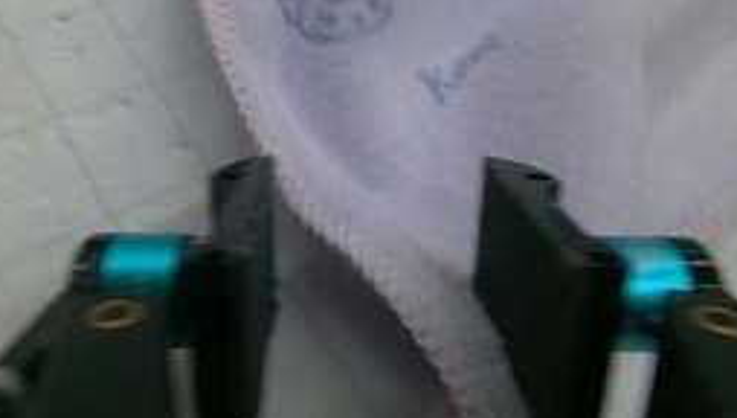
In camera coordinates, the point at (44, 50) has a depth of 12.0 centimeters.
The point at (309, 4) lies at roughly 12.8 centimeters from the camera.
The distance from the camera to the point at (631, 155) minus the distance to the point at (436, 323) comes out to 4.6 centimeters.
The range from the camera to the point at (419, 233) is 10.4 centimeters.
